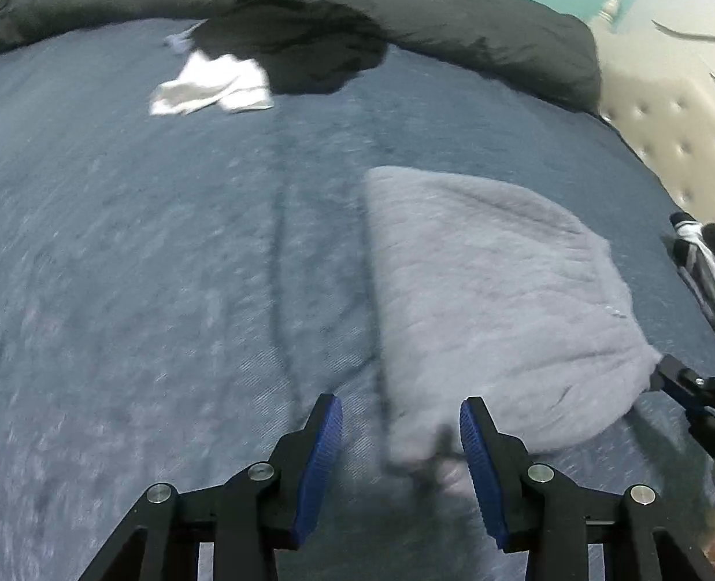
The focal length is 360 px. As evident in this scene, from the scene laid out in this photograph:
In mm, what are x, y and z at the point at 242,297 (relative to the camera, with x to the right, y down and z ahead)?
(-74, 4, 221)

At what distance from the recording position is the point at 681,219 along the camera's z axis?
442 mm

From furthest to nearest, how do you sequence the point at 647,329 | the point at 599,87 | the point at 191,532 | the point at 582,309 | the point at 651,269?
the point at 599,87
the point at 651,269
the point at 647,329
the point at 582,309
the point at 191,532

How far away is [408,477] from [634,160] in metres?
1.018

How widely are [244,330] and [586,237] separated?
0.298 metres

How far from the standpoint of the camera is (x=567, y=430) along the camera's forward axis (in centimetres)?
16.3

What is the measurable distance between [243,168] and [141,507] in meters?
0.287

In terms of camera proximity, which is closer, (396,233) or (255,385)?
(255,385)

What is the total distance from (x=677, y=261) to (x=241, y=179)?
702 mm

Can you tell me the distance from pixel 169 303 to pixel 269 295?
0.217 ft

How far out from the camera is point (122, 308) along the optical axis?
0.628ft

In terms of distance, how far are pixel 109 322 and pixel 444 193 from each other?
0.247 meters

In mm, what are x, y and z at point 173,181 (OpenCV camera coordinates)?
(-156, -92, 264)

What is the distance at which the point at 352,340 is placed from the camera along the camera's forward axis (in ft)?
0.741

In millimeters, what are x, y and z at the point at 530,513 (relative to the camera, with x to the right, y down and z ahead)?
(35, 47, 59)

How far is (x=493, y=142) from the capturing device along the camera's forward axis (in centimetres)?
49.4

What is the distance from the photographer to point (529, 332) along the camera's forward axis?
188mm

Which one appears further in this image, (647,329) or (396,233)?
(647,329)

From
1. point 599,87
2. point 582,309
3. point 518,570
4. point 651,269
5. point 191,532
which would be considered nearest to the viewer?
point 191,532

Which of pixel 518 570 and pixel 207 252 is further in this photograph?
pixel 207 252

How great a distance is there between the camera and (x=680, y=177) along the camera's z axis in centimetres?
61.9

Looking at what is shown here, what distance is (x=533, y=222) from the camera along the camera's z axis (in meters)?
0.267

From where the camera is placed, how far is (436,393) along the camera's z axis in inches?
6.35
